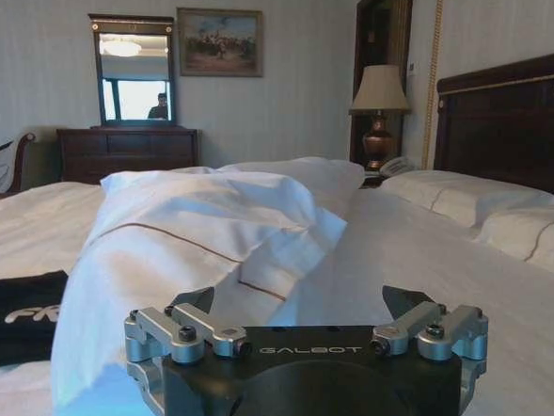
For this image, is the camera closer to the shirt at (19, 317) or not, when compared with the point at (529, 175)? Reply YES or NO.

YES

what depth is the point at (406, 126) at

269 cm

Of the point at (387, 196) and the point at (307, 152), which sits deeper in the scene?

The point at (307, 152)

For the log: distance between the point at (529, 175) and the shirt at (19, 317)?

179 cm

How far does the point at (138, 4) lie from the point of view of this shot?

343 cm

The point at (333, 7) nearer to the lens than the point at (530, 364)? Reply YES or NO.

NO

